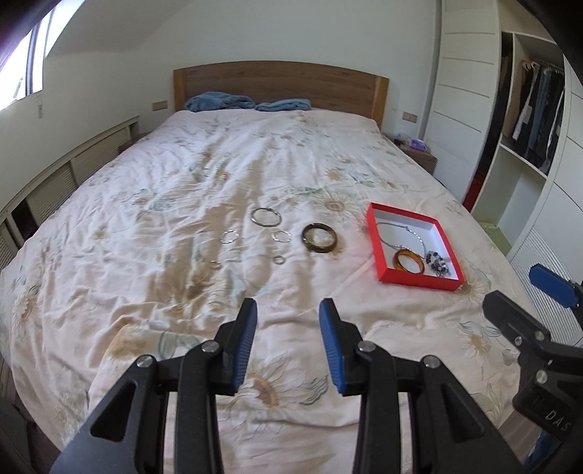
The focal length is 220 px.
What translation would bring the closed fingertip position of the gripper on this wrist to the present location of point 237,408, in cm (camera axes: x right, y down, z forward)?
(-5.7, 14.8, 6.8)

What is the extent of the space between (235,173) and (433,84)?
2148 millimetres

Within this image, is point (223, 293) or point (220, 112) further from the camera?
point (220, 112)

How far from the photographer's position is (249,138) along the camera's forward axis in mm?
961

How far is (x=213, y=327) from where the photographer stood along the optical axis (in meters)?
0.298

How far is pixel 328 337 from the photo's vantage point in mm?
91

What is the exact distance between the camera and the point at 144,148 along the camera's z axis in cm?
93.6

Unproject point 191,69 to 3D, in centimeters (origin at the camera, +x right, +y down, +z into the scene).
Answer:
(-82.3, -148.7, 132.3)

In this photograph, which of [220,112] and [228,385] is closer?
[228,385]

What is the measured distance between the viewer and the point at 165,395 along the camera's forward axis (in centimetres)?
6.1

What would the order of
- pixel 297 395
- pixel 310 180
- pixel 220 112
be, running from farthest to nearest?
pixel 220 112
pixel 310 180
pixel 297 395

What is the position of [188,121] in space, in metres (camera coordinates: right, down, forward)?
(-0.669, -0.830, 1.226)

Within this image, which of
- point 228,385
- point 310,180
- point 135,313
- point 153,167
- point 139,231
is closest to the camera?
point 228,385

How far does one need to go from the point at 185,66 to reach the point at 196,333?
81.40 inches

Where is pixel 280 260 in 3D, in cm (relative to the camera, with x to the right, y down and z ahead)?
(-1.5, 2.7, 41.8)

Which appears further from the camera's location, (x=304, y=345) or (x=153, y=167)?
(x=153, y=167)

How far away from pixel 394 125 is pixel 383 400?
7.600 feet

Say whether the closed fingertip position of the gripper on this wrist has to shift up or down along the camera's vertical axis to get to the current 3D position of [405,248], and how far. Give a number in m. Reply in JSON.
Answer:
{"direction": "up", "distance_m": 0.028}

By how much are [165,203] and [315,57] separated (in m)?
1.742

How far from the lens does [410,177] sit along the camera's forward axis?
2.592 ft

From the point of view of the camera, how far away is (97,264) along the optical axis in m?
0.340

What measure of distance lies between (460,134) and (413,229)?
5.022ft

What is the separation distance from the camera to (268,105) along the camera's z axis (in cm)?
134.9

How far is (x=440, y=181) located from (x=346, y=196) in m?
1.603

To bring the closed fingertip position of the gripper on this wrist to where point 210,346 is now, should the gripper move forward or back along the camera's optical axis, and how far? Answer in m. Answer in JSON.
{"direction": "back", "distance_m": 0.054}

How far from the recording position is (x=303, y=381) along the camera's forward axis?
23.6 cm

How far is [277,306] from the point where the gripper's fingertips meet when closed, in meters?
0.207
